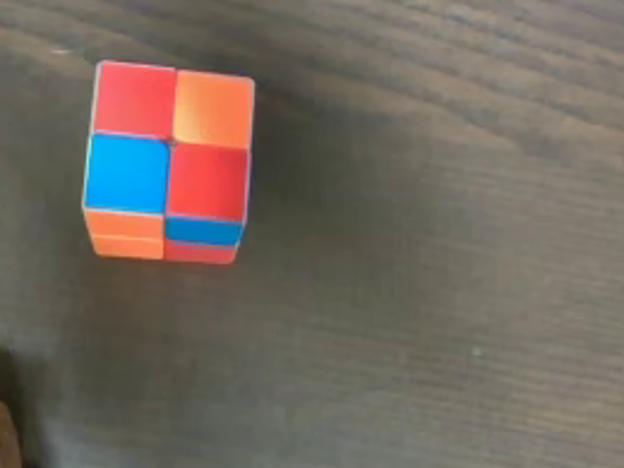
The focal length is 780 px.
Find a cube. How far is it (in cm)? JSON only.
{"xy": [171, 130], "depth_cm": 23.9}
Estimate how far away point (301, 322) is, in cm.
28.5
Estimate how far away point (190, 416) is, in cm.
27.5
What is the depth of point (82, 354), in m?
0.274
